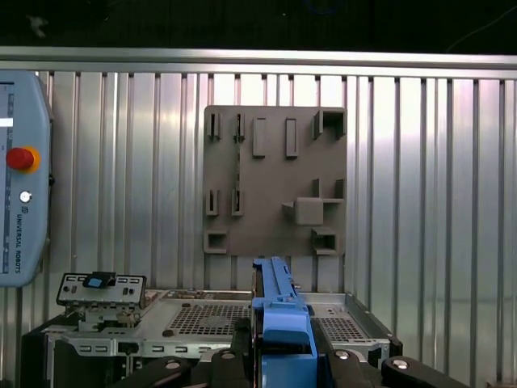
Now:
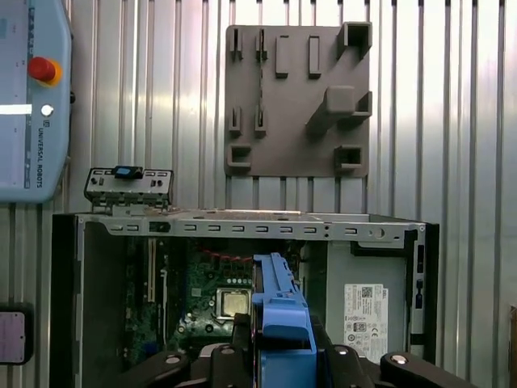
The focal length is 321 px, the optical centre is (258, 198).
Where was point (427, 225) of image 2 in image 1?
[391, 343]
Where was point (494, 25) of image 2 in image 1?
[469, 104]
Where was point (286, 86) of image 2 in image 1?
[263, 167]
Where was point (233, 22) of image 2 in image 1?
[212, 100]
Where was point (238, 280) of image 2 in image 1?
hidden
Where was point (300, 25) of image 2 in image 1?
[277, 104]
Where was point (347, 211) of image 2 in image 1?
[324, 288]
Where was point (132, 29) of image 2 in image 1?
[111, 108]
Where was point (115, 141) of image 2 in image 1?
[94, 219]
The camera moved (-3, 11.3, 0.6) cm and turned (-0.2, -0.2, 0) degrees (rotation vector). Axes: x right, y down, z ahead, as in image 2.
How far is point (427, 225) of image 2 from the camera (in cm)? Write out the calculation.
Match in image 1: (391, 343)
Lens distortion: small
With the camera's turn undone = (391, 343) rotated by (0.2, 0.2, 0) degrees = (392, 342)
Shift in y = 342 - 225 = 117 px
Pixels from centre = 342 - 198 = 144 px
Depth = (focal length · move down - pixels from centre · move ahead) / shift = (321 · 11.3 - 144 · 0.6) / 117 = (3627.3 - 86.4) / 117 = 3540.9 / 117 = 30.3 cm
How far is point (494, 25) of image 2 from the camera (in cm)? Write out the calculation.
Match in image 1: (469, 104)
Lens distortion: small
With the camera's turn undone = (469, 104) rotated by (0.2, 0.2, 0) degrees = (471, 103)
Shift in y = 103 - 25 = 78 px
Pixels from centre = 103 - 198 = -95 px
Depth = (focal length · move down - pixels from centre · move ahead) / shift = (321 · 11.3 - (-95) · 0.6) / 78 = (3627.3 - (-57)) / 78 = 3684.3 / 78 = 47.2 cm
